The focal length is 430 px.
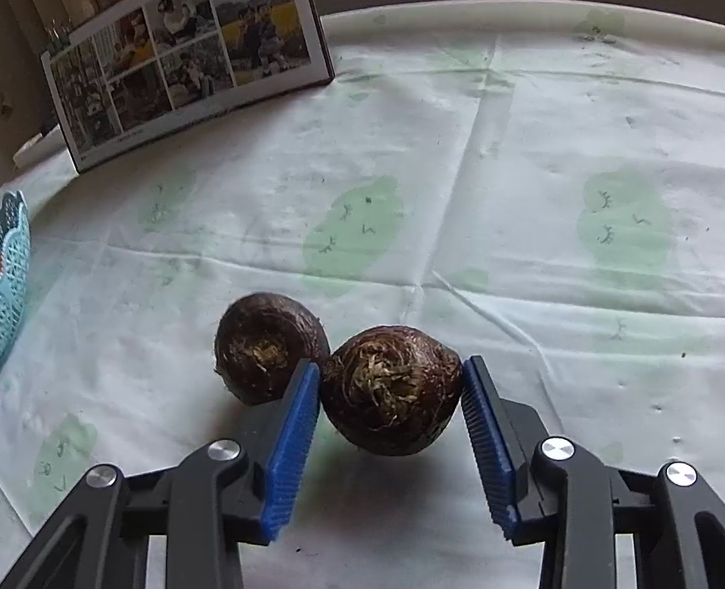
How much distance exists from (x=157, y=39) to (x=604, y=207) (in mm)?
367

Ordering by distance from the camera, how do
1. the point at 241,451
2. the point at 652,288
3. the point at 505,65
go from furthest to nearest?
the point at 505,65
the point at 652,288
the point at 241,451

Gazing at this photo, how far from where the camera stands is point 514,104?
0.737 ft

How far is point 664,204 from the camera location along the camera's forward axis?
15.3 centimetres

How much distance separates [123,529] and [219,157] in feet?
0.86

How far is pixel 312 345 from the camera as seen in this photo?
141mm

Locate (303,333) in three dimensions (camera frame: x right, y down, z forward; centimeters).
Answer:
(-2.0, 1.3, 14.1)

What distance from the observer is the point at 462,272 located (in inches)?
6.46

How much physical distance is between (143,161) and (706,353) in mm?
402

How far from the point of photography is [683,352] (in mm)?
115

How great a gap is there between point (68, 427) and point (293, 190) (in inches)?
6.97

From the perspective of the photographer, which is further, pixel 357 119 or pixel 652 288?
pixel 357 119

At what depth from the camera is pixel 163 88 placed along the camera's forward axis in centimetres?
31.7

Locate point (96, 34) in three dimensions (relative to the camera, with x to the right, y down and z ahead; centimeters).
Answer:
(-25.7, -23.5, 28.4)

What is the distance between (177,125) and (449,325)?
0.32 metres

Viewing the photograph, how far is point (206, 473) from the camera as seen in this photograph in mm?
72

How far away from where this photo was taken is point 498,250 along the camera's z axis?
16.5cm

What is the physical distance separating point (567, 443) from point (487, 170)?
152 millimetres

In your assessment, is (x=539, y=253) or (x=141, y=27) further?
(x=141, y=27)

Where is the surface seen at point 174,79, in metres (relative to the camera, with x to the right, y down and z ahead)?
(-0.169, -0.184, 0.312)

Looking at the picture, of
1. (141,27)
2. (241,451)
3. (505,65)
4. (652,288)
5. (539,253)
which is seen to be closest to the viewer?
(241,451)

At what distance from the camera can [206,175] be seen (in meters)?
0.27
